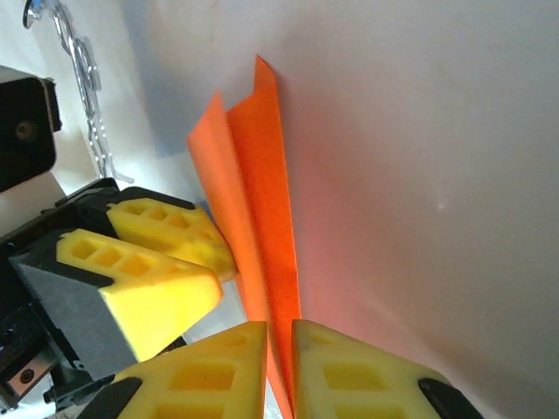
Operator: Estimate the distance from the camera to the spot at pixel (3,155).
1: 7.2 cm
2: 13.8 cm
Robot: 2
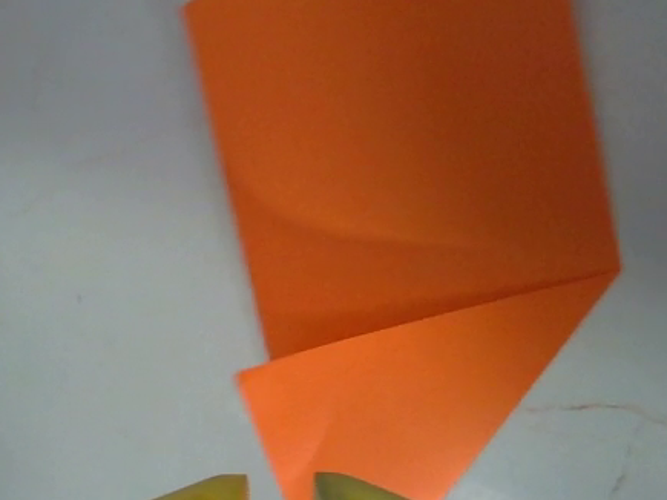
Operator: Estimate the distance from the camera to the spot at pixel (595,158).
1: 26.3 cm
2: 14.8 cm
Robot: 2
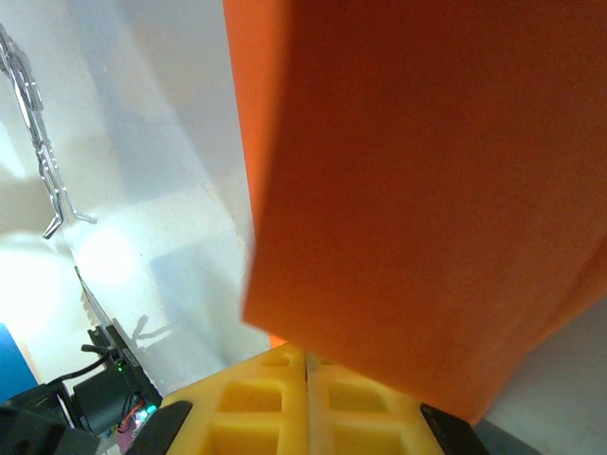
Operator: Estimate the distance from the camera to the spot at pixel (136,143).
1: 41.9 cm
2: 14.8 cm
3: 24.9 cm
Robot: 2
